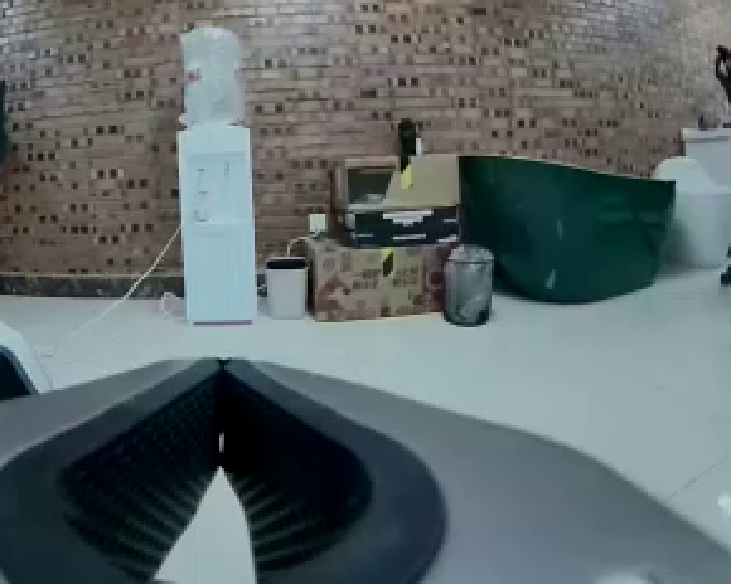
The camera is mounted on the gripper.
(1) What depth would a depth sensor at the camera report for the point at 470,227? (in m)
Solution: 1.95 m.
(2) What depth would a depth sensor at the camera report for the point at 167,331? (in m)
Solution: 1.47 m.
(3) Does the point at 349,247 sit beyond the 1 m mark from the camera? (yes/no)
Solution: Yes.
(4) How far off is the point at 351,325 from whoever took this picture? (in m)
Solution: 1.67 m.
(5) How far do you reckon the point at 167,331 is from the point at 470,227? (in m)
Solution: 1.49 m.
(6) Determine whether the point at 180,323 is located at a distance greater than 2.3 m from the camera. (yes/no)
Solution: No.
